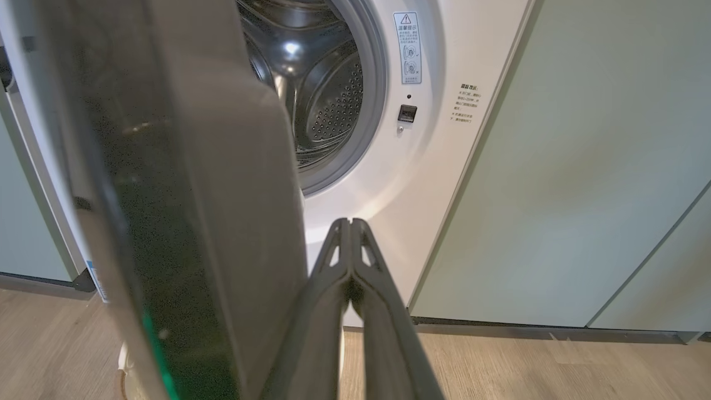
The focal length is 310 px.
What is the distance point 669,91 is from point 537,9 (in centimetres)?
23.6

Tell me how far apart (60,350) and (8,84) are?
480 millimetres

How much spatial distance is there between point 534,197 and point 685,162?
24.2 centimetres

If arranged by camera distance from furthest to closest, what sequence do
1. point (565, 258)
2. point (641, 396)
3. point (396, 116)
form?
1. point (641, 396)
2. point (565, 258)
3. point (396, 116)

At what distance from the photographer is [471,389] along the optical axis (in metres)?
0.626

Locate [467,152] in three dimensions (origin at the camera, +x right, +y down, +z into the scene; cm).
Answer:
(15.3, -6.5, 42.4)

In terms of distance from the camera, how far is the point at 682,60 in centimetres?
36.2

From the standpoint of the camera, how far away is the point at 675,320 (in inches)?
28.33

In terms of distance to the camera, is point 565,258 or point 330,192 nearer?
point 330,192

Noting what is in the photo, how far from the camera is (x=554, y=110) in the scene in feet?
1.292

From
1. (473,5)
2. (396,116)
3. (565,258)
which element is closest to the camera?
(473,5)

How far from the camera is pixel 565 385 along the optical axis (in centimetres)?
67.4

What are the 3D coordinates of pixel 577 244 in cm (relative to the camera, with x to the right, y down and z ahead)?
(38.8, 7.9, 54.3)

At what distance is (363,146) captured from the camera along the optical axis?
0.435 meters

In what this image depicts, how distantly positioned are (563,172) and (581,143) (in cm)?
4.7

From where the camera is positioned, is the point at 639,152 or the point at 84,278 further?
the point at 84,278

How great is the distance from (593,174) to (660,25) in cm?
20.6

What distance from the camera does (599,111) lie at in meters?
0.398

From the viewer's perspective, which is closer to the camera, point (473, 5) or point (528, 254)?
point (473, 5)

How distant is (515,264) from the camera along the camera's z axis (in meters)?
0.563

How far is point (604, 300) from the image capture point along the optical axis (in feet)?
2.125

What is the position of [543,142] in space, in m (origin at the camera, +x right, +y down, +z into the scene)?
(0.257, -0.079, 0.421)

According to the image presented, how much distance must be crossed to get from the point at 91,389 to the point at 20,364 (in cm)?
15.3
